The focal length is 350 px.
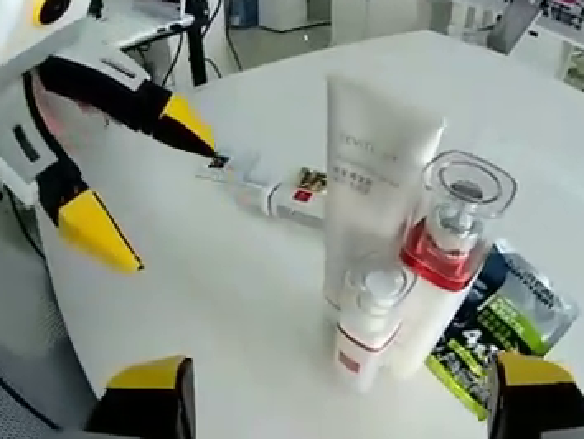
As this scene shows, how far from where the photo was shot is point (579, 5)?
2651 millimetres

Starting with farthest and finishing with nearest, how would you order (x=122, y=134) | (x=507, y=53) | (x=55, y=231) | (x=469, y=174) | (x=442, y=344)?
(x=507, y=53)
(x=122, y=134)
(x=55, y=231)
(x=442, y=344)
(x=469, y=174)

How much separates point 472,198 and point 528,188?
343 mm

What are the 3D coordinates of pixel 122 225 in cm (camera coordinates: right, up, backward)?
(-18.8, -0.8, -35.4)

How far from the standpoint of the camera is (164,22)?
513 mm

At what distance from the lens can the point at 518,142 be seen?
458mm

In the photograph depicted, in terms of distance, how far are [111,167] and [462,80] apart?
0.690m

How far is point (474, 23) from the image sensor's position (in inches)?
95.38

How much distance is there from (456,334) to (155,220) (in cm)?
31.3

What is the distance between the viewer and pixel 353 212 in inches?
6.94

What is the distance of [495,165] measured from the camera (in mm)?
411

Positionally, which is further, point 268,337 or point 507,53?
point 507,53

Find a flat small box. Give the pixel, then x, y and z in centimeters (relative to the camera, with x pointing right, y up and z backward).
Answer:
(296,193), at (0.4, 2.5, -33.7)

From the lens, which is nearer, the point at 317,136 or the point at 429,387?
the point at 429,387

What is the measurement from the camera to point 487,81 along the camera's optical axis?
2.130 feet

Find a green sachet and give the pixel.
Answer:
(512, 319)

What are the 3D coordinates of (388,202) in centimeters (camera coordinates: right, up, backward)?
(4.5, 0.8, -15.8)

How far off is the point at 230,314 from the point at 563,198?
429 millimetres

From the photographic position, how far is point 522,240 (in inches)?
12.36
